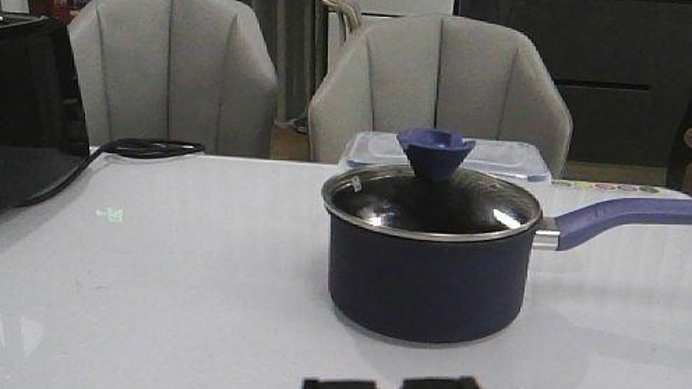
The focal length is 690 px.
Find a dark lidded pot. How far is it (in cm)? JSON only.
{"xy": [433, 254], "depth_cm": 47.3}
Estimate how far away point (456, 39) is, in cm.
138.2
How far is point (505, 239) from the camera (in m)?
0.48
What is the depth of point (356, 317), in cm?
52.8
